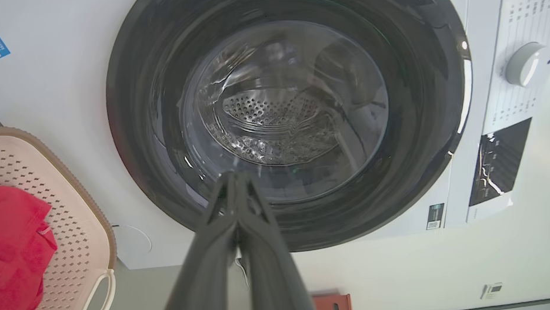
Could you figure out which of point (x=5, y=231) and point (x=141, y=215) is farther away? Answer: Point (x=141, y=215).
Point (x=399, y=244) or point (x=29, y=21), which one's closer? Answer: Point (x=29, y=21).
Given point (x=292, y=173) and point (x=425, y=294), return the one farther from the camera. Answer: Point (x=425, y=294).
